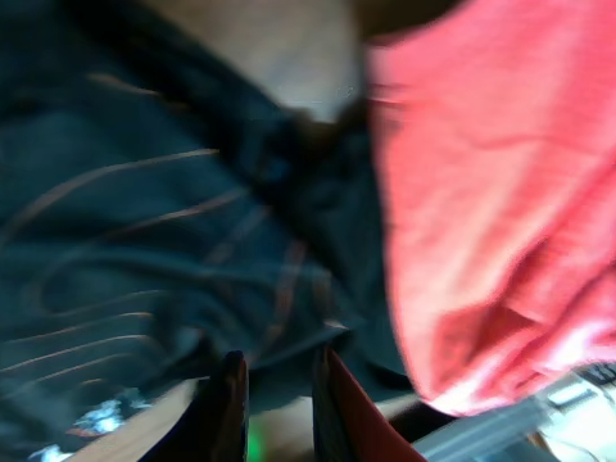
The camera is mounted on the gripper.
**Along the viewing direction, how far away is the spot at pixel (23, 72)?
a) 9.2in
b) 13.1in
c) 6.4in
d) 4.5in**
d) 4.5in

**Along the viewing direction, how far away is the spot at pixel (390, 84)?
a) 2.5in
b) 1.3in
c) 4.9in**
c) 4.9in

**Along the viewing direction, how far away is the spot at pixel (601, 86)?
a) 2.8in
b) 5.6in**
b) 5.6in

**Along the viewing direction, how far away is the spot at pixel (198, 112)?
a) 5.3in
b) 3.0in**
a) 5.3in

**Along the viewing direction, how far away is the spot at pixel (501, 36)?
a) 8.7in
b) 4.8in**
b) 4.8in

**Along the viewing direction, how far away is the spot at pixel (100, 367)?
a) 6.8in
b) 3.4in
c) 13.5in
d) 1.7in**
a) 6.8in

